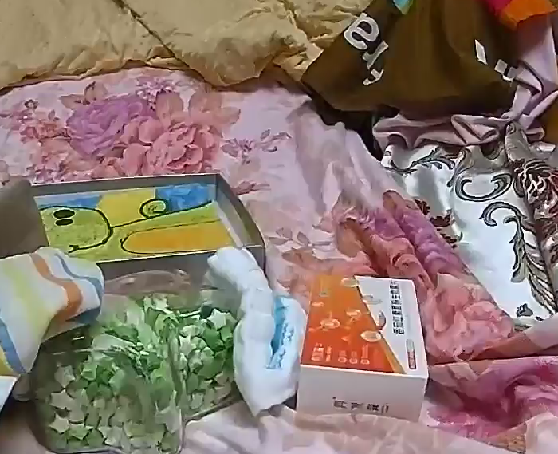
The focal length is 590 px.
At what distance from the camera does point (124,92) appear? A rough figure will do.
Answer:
86 cm
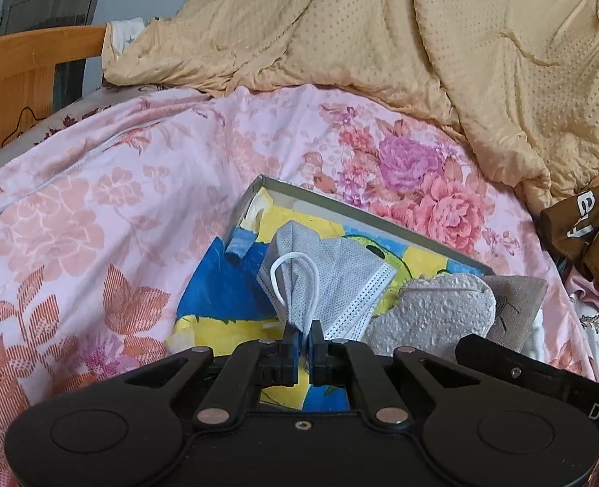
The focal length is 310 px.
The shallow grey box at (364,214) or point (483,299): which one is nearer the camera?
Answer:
point (483,299)
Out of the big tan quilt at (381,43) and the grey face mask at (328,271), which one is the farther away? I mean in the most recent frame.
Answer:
the big tan quilt
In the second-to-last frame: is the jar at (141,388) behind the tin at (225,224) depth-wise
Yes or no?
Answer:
no
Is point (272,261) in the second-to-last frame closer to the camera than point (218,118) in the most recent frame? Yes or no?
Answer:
no
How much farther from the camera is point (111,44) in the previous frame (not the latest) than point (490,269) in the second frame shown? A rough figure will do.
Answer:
51 cm
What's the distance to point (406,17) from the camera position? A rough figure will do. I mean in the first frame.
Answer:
75 cm
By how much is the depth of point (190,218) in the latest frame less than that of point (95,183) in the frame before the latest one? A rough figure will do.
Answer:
46 cm
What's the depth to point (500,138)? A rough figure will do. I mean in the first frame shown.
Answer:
66 cm
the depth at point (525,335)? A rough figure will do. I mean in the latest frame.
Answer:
16 cm
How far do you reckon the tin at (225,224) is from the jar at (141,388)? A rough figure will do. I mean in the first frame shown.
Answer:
35 cm
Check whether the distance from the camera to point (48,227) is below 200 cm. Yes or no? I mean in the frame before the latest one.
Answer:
yes
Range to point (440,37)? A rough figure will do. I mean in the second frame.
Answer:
53 cm
